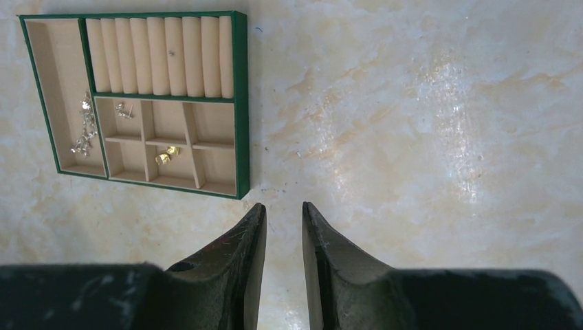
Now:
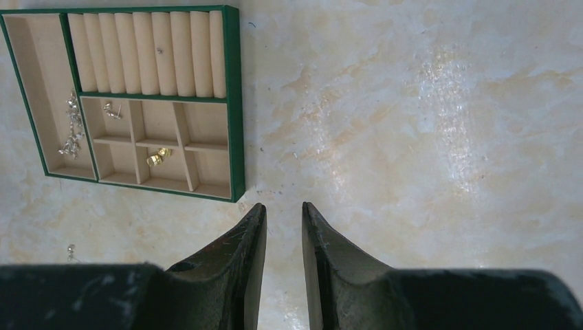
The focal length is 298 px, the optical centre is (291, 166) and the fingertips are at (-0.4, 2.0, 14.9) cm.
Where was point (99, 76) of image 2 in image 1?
[113, 77]
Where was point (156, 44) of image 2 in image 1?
[168, 47]
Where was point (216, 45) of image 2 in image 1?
[225, 48]
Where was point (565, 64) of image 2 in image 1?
[556, 67]
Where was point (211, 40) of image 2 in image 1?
[220, 44]
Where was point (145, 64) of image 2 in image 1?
[157, 66]
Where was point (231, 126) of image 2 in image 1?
[237, 125]
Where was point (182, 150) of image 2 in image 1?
[190, 149]
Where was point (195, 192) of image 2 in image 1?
[202, 189]
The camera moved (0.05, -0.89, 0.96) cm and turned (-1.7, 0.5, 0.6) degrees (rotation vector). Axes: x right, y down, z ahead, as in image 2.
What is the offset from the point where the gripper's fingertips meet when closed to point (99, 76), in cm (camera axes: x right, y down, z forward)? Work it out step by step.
Match in image 1: (113, 77)
Lens distortion: small
Without the rotation = (113, 77) rotated by (1.7, -0.5, -0.6) degrees = (107, 69)
Parallax in x = 107 − 99 = 8 px, too small to triangulate
Estimated depth ≈ 25.4 cm
Right of the camera ≈ -16.6 cm
Down from the camera ≈ -7.8 cm
Offset = (right, down, depth) − fingertips = (-16.6, -7.8, 25.4) − (-0.4, 2.0, 14.9) = (-16.2, -9.8, 10.5) cm
Between the fingers? no
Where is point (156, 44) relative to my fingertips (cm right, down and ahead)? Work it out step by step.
Match in image 1: (168, 47)
Lens distortion: small
Without the rotation = (168, 47) rotated by (1.7, -0.5, -0.6) degrees = (162, 37)
Parallax in y = 37 − 44 = -7 px, too small to triangulate
Estimated depth ≈ 23.2 cm
Right of the camera ≈ -10.7 cm
Down from the camera ≈ -9.6 cm
Offset = (right, down, depth) − fingertips = (-10.7, -9.6, 23.2) − (-0.4, 2.0, 14.9) = (-10.3, -11.6, 8.3) cm
Between the fingers? no
